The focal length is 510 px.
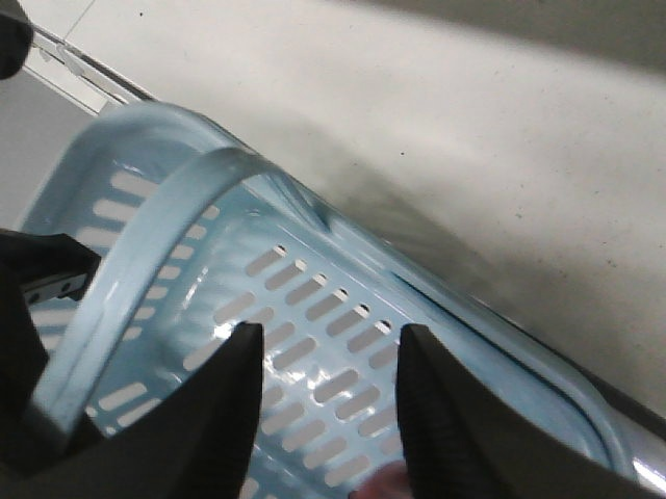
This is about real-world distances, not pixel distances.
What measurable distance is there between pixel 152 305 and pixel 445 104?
229 millimetres

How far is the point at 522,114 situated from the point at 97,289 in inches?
9.41

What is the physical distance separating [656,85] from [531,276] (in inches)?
4.32

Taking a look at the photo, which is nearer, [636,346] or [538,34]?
[636,346]

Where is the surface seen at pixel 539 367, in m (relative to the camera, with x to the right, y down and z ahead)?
(0.070, 0.046, 0.176)

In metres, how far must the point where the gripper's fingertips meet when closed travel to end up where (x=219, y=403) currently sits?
0.04

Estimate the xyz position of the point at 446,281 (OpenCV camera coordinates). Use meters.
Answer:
(0.057, 0.024, 0.258)

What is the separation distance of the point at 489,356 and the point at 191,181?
148 mm

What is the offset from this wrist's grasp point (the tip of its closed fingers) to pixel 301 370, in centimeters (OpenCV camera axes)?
(-1.9, 5.6, 19.9)

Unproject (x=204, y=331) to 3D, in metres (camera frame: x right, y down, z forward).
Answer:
(-0.087, 0.067, 0.350)

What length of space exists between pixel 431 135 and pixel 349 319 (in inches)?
4.75

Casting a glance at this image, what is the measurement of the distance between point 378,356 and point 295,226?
96 millimetres

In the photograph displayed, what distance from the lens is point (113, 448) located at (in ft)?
0.22

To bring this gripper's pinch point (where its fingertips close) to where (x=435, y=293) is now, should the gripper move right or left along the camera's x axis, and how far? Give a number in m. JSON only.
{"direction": "right", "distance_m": 0.039}

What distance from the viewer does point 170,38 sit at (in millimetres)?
442

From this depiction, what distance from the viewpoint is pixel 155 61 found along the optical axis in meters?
0.44

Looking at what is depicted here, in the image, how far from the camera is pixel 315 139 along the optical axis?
1.124ft

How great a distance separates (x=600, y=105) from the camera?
0.26 m

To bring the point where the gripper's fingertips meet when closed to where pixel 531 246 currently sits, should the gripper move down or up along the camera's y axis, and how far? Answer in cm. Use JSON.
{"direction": "up", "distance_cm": 2.3}

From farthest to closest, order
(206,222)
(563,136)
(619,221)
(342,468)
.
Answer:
(206,222) → (342,468) → (563,136) → (619,221)

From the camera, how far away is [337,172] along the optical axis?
0.33m

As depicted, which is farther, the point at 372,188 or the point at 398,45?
the point at 398,45

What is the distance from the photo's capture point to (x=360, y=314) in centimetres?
30.9

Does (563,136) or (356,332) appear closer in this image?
(563,136)

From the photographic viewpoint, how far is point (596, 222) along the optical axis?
23.4 cm

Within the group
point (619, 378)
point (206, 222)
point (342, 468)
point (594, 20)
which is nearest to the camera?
point (619, 378)

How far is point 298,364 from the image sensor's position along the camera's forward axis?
32.1 centimetres
